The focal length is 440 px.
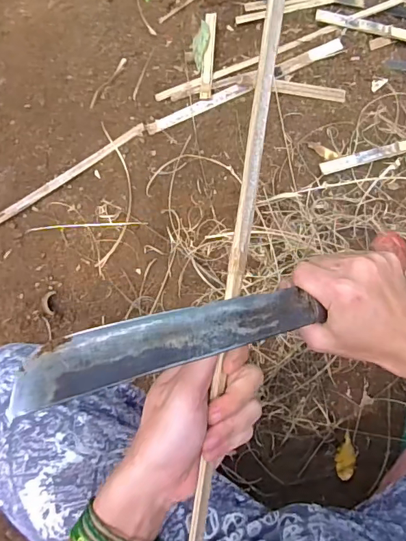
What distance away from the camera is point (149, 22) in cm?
113.3

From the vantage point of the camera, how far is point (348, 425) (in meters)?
0.777

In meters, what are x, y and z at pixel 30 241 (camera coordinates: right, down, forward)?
(-0.359, -0.067, 1.008)

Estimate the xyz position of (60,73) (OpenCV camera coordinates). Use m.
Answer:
(-0.350, -0.501, 1.150)

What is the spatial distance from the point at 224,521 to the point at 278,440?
278 mm

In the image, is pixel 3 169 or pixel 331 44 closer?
pixel 331 44

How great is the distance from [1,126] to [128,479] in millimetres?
1031

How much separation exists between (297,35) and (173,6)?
342 millimetres

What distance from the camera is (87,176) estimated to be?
104.1 centimetres

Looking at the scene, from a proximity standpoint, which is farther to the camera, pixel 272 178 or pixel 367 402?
pixel 272 178

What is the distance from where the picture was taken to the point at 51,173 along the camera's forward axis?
3.476 ft

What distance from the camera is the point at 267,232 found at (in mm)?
917

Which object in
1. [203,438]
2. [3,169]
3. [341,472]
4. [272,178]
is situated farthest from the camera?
[3,169]

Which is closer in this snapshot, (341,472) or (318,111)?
(341,472)

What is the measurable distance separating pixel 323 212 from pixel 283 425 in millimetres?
424

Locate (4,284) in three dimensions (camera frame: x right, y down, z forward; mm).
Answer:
(-400, 24, 987)

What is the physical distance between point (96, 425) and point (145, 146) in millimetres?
698

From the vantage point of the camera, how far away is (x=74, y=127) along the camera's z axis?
1088 millimetres

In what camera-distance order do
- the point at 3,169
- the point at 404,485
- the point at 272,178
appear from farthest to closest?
the point at 3,169
the point at 272,178
the point at 404,485

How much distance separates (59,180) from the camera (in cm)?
104.4

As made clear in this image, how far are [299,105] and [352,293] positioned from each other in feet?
2.520

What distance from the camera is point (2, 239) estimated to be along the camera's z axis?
1.023 meters

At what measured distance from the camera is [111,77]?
3.638ft
